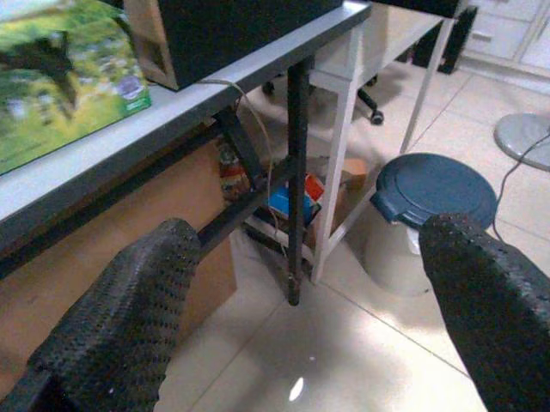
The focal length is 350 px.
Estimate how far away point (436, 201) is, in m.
0.77
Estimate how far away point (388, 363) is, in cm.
86.8
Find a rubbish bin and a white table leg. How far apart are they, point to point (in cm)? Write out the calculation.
Rubbish bin: at (421, 184), depth ~ 80.9 cm
White table leg: at (445, 30), depth ~ 92.0 cm
Gap across the image ~ 42.9 cm
Depth gap = 92.0 - 80.9 = 11.1 cm
Straight-line distance = sqrt(gap across the image**2 + depth gap**2) = sqrt(42.9**2 + 11.1**2) = 44.3 cm
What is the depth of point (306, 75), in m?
0.51
